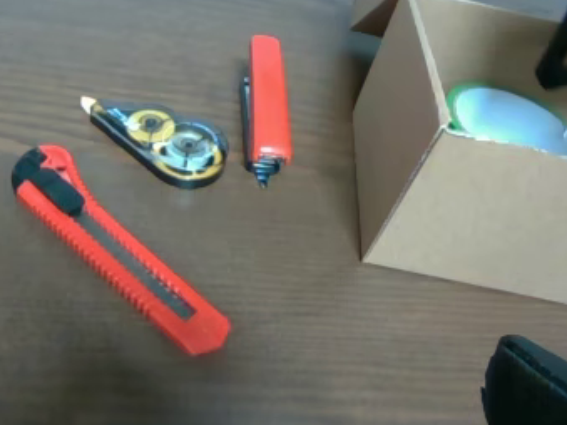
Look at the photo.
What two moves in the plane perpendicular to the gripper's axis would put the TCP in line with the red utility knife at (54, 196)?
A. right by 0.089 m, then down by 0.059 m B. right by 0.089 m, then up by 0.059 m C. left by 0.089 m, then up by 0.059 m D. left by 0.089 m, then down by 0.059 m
D
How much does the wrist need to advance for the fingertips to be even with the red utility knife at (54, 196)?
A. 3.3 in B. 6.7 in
B
